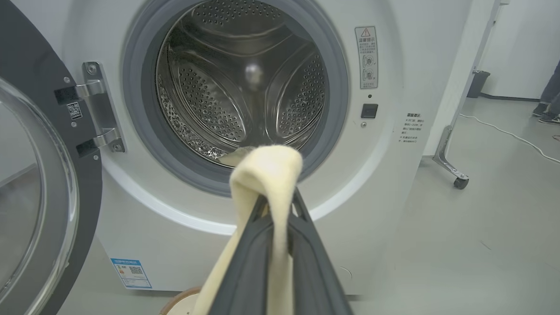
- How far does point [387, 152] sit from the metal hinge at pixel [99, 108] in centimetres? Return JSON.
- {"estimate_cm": 44.3}
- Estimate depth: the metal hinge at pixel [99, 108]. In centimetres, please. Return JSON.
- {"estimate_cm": 33.5}
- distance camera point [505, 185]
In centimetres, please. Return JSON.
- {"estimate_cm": 103.5}
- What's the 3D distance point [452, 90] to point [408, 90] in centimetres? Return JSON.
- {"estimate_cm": 101.1}
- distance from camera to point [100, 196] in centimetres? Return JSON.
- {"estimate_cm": 35.5}
